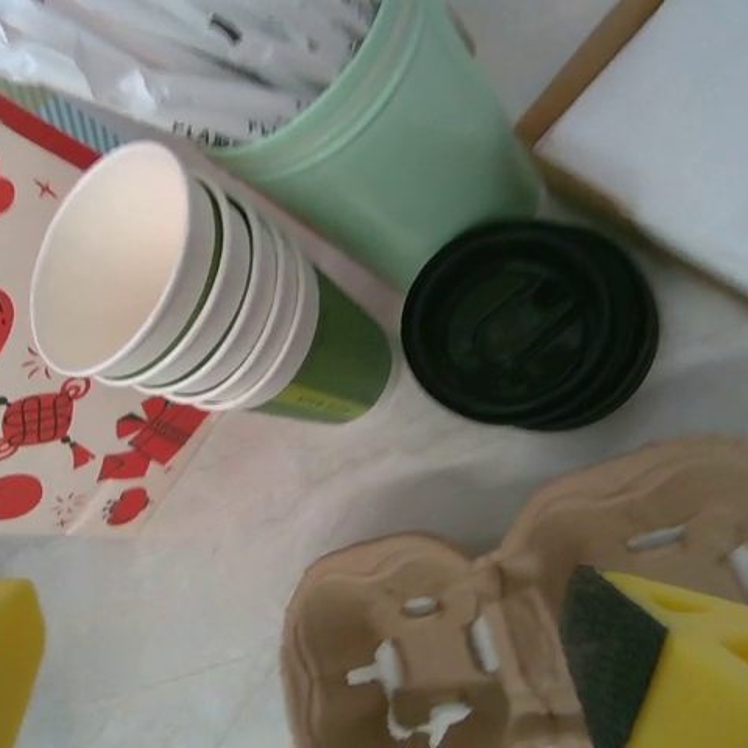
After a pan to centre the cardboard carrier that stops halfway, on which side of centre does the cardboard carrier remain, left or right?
right
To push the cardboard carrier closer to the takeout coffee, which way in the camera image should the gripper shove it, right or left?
left
